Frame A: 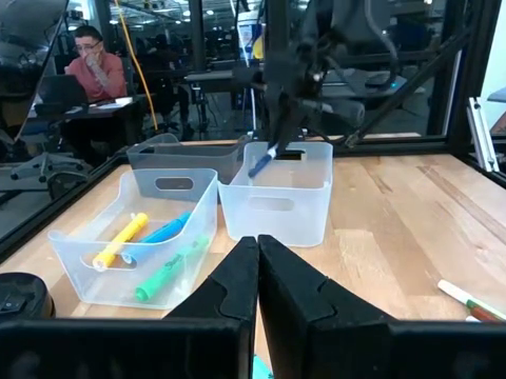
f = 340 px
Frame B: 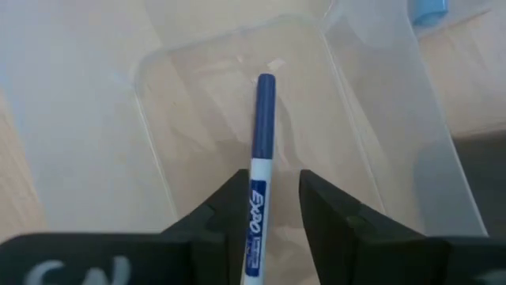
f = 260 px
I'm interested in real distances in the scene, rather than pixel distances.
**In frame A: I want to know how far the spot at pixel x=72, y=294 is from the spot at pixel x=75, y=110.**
around 191.8cm

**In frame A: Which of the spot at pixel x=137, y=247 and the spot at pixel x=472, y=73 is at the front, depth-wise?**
the spot at pixel x=137, y=247

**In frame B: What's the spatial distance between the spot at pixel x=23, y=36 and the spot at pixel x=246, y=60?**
around 13.3cm

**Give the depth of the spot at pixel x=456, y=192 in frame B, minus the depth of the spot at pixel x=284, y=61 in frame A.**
-25.2cm

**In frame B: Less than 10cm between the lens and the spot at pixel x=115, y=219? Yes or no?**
no

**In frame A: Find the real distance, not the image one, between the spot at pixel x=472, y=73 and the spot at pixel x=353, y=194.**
around 33.7cm

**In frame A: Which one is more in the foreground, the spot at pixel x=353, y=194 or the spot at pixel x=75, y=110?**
the spot at pixel x=353, y=194

